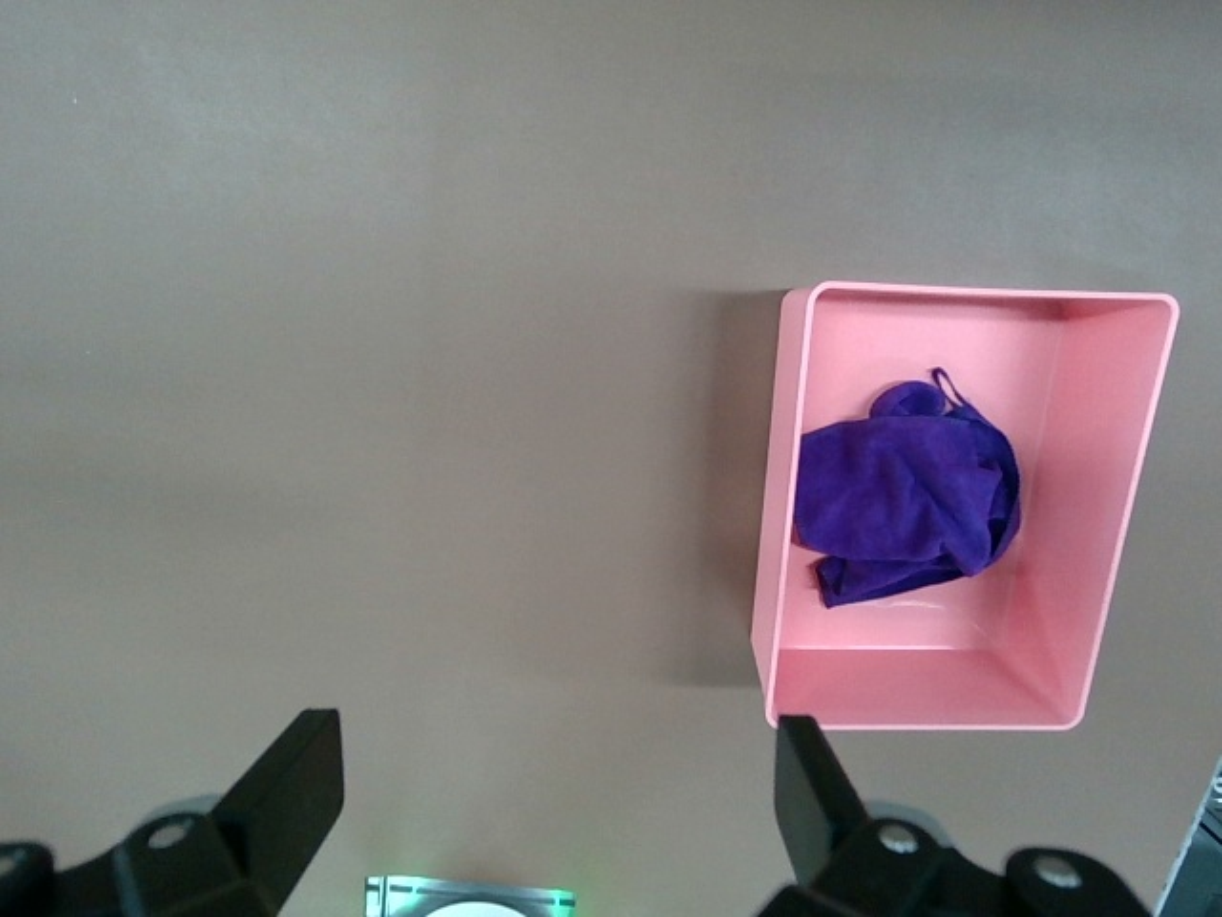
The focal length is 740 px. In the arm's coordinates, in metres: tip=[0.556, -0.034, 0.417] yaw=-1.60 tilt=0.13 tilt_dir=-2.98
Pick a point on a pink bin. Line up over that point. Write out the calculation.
Pink bin: at (783, 537)
Going straight down, the gripper lands at: (581, 405)
Offset right in the picture ≈ 0.140 m
Offset up in the picture ≈ -0.082 m
Picture right, in the arm's axes = (cos(yaw), sin(yaw)) = (cos(-1.60), sin(-1.60)) = (-0.029, -1.000)
Picture up, in the arm's axes = (-sin(yaw), cos(yaw)) = (1.000, -0.029)
Move = offset right × picture right + offset up × picture up = 0.140 × (-0.029, -1.000) + (-0.082) × (1.000, -0.029) = (-0.086, -0.138) m
Target = tip + move = (0.556, -0.034) + (-0.086, -0.138) = (0.470, -0.172) m
Distance to move = √((-0.086)² + (-0.138)²) = 0.163 m
Lined up to begin with (within 0.02 m)? 0.163 ≥ 0.02, so no
